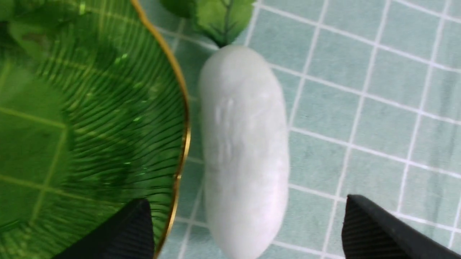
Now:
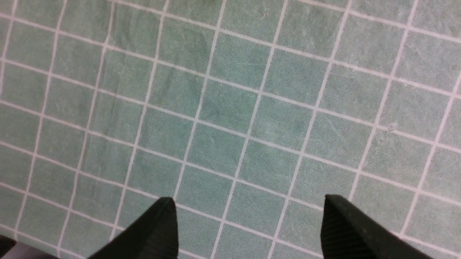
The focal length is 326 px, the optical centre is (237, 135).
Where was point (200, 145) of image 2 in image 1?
out of view
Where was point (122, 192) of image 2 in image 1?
out of view
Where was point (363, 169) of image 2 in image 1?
out of view
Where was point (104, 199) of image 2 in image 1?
out of view
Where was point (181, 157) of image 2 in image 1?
out of view
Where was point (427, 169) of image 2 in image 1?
out of view
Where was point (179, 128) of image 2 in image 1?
out of view
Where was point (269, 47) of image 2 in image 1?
out of view
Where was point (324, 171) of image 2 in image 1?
out of view
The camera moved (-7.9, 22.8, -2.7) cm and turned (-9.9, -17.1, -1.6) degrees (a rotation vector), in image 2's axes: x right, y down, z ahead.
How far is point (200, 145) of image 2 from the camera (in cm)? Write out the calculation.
Same point in image 1: out of view, so can't triangulate
Depth by eye ≈ 28.8 cm
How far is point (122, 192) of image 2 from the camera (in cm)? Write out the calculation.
Same point in image 1: out of view, so can't triangulate
Depth by eye ≈ 30.5 cm
